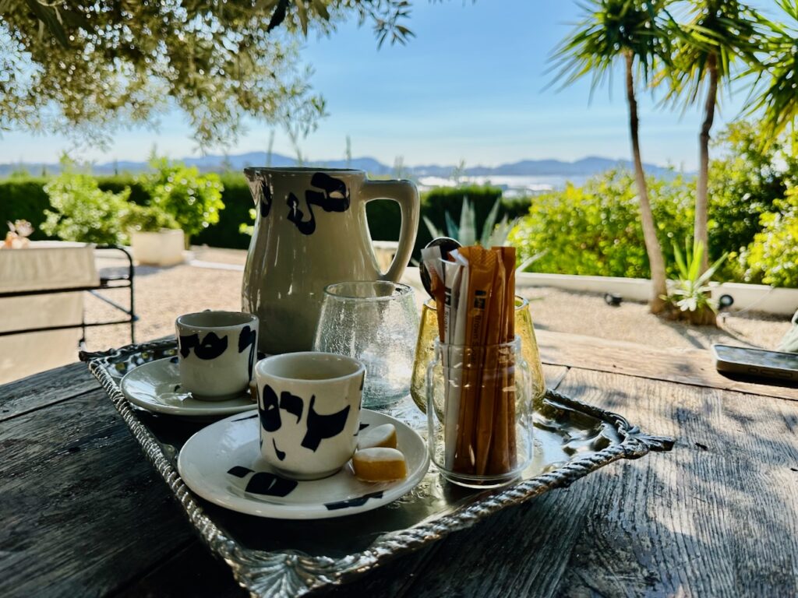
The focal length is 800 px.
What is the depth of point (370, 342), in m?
0.55
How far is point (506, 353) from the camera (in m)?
0.45
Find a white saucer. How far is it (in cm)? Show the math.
Pixel: (283, 497)
Endpoints: (177, 466), (419, 480)
Apparent size = sqrt((419 - 177)^2 + (480 - 466)^2) = 242 px
Physical size ≈ 13.1 cm
Distance from the camera = focal length * physical size / apparent size = 800 * 13.1 / 242 = 43.3 cm
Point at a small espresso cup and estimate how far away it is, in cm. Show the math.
Pixel: (308, 412)
Endpoints: (301, 479), (314, 353)
Apparent size = sqrt((314 - 301)^2 + (479 - 353)^2) = 127 px
Physical size ≈ 6.9 cm
Distance from the camera = focal length * physical size / apparent size = 800 * 6.9 / 127 = 43.5 cm
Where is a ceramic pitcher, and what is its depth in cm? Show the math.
Pixel: (313, 244)
Endpoints: (258, 346), (365, 173)
Apparent size = sqrt((365 - 258)^2 + (346 - 173)^2) = 203 px
Physical size ≈ 15.9 cm
Distance from the camera = focal length * physical size / apparent size = 800 * 15.9 / 203 = 62.7 cm
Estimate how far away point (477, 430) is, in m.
0.45
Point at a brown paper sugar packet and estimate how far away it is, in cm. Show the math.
Pixel: (506, 368)
Endpoints: (502, 472), (510, 247)
Apparent size = sqrt((510 - 502)^2 + (472 - 247)^2) = 225 px
Physical size ≈ 12.7 cm
Distance from the camera = focal length * physical size / apparent size = 800 * 12.7 / 225 = 45.2 cm
